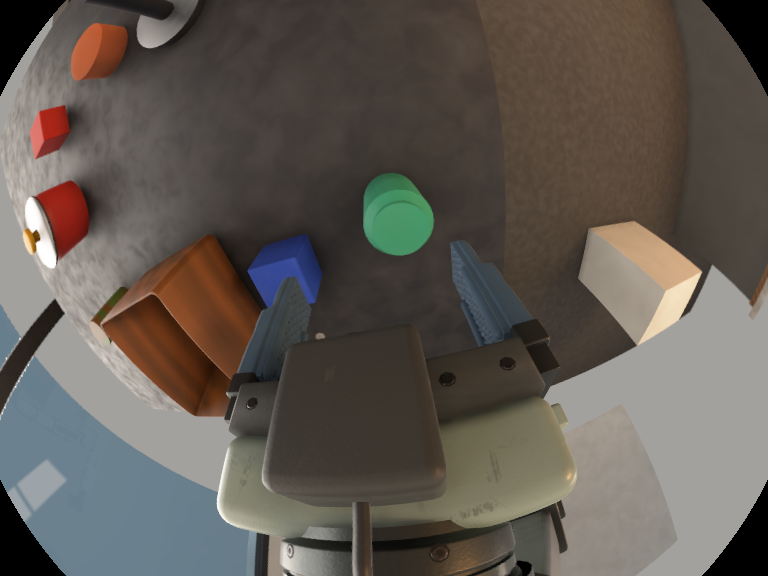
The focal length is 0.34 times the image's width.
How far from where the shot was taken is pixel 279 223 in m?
0.283

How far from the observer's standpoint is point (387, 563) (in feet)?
0.088

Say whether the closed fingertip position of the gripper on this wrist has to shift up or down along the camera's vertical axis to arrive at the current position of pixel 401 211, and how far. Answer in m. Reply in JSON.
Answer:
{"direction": "up", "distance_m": 0.052}

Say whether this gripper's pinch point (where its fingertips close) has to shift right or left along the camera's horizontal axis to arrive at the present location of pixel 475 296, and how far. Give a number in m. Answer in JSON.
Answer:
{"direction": "right", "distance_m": 0.045}

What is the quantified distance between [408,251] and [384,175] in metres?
0.097

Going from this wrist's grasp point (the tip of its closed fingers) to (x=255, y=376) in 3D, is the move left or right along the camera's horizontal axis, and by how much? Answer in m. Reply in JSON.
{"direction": "left", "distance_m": 0.047}

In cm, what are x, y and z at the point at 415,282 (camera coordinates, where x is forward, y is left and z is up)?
(34.5, -4.2, 0.7)

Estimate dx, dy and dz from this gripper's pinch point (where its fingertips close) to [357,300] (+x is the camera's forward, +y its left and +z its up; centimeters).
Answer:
(19.8, 3.2, -2.4)

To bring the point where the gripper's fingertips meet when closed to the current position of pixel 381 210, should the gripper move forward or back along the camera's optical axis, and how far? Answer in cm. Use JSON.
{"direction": "forward", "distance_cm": 3.3}

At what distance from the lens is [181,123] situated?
0.191m

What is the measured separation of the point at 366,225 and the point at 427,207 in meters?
0.053

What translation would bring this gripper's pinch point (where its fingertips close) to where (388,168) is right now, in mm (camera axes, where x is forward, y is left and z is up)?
(98, -10, 121)

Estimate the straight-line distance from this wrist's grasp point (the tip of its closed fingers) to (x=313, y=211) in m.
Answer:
0.163

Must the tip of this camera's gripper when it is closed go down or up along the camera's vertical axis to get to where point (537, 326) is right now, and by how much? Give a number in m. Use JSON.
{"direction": "down", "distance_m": 0.020}

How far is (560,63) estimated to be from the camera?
0.643 m

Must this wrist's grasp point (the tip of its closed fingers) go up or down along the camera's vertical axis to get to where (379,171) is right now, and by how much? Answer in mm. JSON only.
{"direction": "up", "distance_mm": 118}

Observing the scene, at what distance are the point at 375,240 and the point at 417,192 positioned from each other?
0.181ft

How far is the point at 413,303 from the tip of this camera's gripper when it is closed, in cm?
21.5

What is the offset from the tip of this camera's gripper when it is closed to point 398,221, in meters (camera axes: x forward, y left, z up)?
(0.039, -0.016, 0.045)

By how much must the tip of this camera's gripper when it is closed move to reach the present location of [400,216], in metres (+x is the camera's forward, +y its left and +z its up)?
(0.037, -0.018, 0.049)
